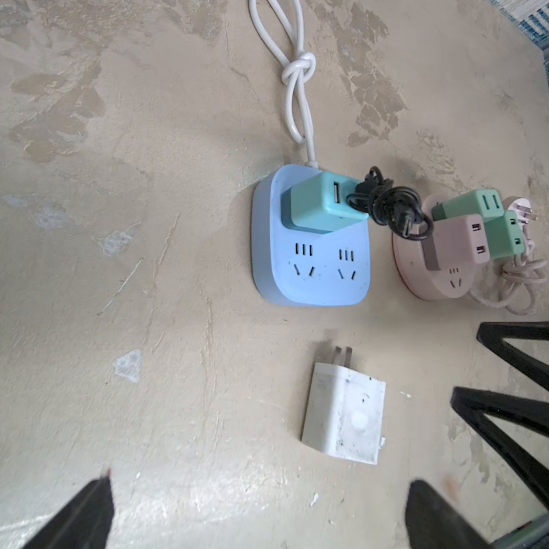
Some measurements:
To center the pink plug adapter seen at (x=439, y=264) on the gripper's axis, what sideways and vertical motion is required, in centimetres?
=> right by 17.7 centimetres; down by 8.1 centimetres
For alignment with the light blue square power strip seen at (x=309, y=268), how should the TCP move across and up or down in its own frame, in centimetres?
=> right by 3.4 centimetres; down by 3.7 centimetres
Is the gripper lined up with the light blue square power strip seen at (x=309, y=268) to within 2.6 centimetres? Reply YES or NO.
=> NO
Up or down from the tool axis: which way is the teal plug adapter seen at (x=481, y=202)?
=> down
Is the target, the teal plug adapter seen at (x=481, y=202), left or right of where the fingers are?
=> right
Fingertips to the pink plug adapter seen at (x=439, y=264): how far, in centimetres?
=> 31.4 centimetres
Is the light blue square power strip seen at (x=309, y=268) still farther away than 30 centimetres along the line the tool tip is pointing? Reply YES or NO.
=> NO
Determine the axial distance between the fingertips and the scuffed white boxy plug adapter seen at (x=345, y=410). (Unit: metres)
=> 0.112 metres
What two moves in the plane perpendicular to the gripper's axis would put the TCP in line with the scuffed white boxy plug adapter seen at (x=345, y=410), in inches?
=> right by 2.3 inches; down by 4.6 inches
